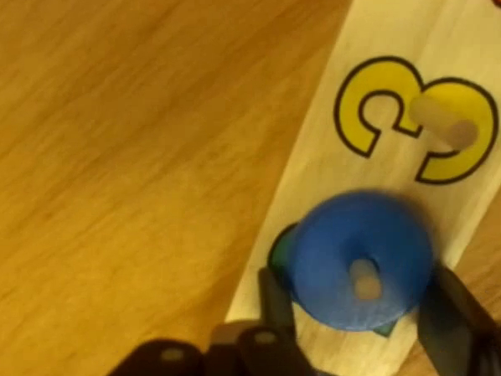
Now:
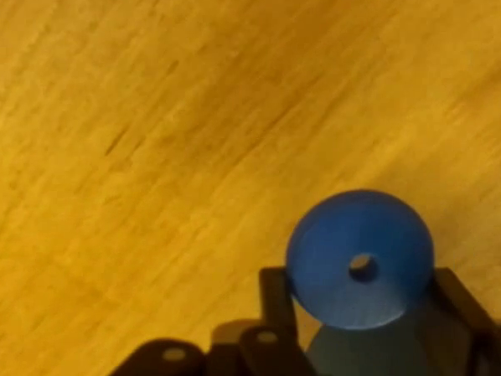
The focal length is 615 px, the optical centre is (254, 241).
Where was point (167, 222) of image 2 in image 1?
out of view
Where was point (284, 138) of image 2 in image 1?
out of view
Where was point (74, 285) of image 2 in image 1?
out of view
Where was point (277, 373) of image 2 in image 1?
on the gripper
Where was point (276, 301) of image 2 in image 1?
on the gripper
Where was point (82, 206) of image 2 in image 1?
out of view
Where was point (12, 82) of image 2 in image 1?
out of view
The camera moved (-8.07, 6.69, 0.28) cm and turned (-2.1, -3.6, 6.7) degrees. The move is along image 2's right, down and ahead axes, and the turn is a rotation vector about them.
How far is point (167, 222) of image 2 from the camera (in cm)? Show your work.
In image 1: out of view, so can't triangulate
Estimated depth ≈ 21.3 cm
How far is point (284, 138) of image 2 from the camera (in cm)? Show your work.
In image 1: out of view, so can't triangulate
Estimated depth ≈ 19.9 cm
